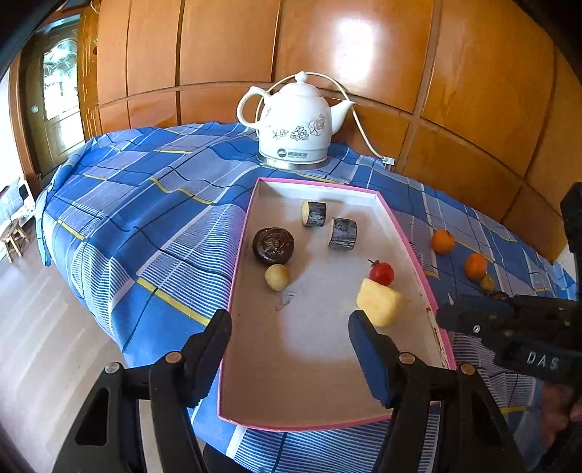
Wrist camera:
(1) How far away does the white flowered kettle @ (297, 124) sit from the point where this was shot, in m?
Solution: 0.356
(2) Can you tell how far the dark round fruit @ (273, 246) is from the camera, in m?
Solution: 0.221
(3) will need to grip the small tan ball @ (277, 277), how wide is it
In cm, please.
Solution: 2.3
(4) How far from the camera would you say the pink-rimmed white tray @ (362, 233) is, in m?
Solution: 0.288
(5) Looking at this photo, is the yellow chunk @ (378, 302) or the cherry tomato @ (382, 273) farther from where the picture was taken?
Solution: cherry tomato
